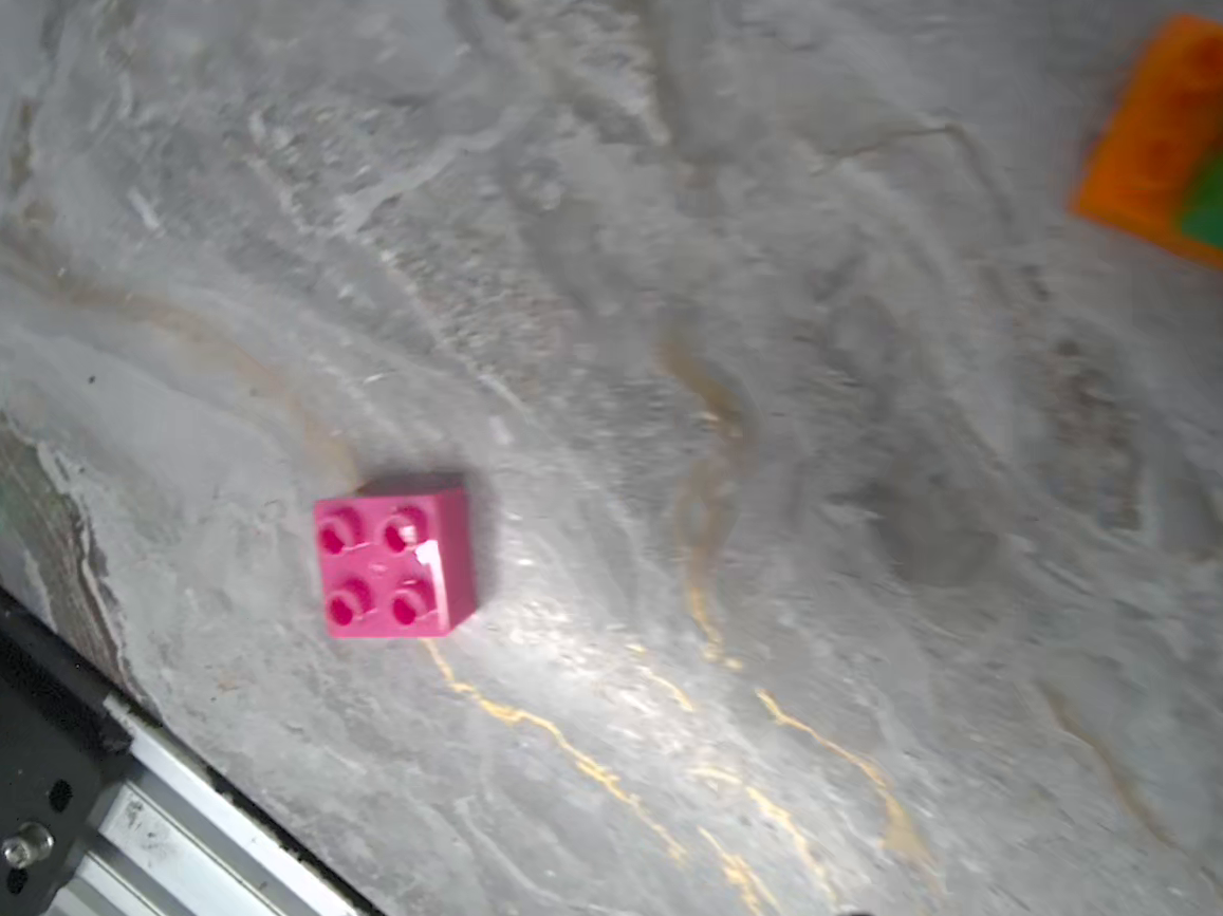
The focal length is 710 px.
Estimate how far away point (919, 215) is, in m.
0.151
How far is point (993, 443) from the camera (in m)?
0.156
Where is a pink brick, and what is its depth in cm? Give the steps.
Position in the image: (390, 541)
Endpoints: (320, 572), (471, 560)
Size in the image = √((471 - 320)² + (572 - 560)²) = 151 px
Actual size ≈ 3.5 cm
Depth = focal length · actual size / size in the image = 710 · 3.5 / 151 = 16.5 cm
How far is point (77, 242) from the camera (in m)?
0.188
